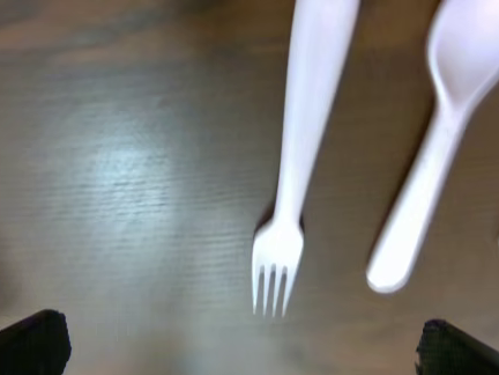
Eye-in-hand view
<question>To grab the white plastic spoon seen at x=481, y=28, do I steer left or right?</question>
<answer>Right.</answer>
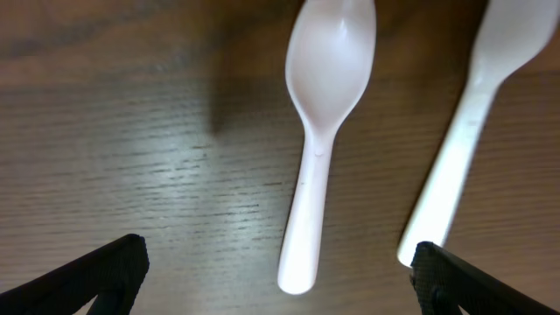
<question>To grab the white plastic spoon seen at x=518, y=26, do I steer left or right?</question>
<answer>Right.</answer>
